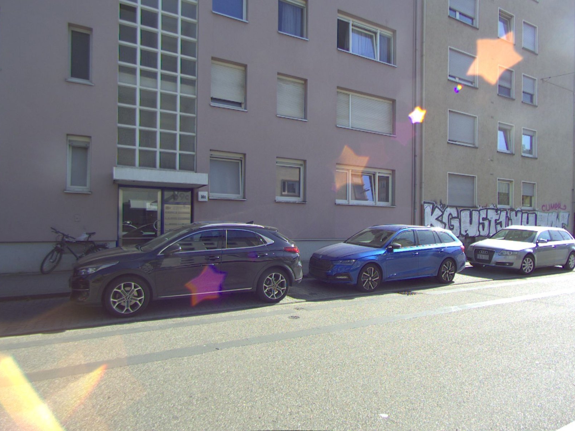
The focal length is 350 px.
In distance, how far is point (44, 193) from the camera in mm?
8943

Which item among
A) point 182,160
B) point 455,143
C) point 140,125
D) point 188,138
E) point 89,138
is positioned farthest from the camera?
point 455,143

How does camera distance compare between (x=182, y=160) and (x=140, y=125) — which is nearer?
(x=140, y=125)

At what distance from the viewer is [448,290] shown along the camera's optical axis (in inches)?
320

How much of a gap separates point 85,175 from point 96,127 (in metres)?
1.26

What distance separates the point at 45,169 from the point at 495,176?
18745 millimetres

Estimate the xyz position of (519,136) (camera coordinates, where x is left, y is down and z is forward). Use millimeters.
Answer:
(-12335, -4022, 18609)

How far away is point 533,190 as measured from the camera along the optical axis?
757 inches

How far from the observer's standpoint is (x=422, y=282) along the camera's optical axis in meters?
8.97

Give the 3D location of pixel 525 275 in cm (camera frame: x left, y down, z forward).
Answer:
(-709, 171, 1038)

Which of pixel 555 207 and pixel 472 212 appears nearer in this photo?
pixel 472 212

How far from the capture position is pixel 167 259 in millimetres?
6101

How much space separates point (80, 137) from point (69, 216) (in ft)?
6.61

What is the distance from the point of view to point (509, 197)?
18.2m

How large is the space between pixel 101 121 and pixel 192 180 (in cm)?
282

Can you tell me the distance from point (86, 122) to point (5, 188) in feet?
7.87

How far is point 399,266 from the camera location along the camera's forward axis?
336 inches

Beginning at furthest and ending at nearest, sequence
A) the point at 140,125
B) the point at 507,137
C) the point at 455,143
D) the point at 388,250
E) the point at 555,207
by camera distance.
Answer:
the point at 555,207, the point at 507,137, the point at 455,143, the point at 140,125, the point at 388,250

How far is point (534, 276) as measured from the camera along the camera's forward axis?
396 inches

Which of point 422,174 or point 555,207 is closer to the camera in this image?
point 422,174

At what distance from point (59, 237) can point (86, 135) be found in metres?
2.67

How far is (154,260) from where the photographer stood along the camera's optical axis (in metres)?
5.99

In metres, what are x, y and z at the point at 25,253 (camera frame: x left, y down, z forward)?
(6.42, 0.90, 8.81)
